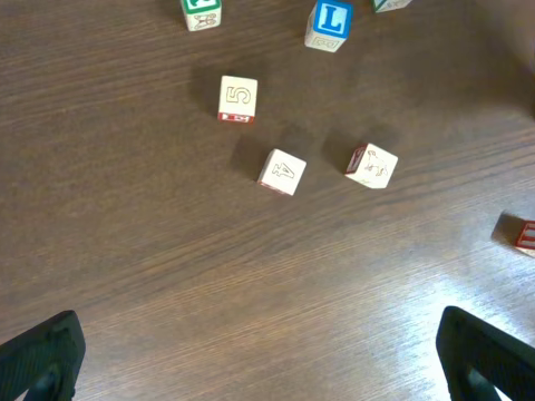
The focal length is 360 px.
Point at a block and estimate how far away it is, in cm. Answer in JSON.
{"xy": [282, 170], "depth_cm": 30.3}
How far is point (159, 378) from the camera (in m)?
0.32
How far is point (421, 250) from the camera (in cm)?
35.1
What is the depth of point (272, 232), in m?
0.33
